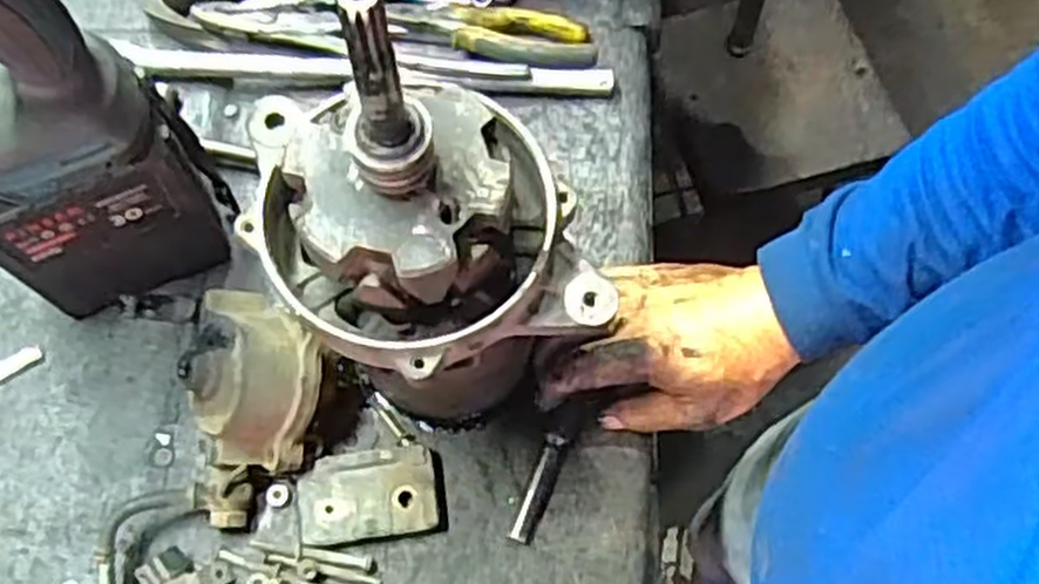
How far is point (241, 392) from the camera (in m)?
0.474
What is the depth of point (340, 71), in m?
0.608
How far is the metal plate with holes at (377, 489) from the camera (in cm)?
52.0
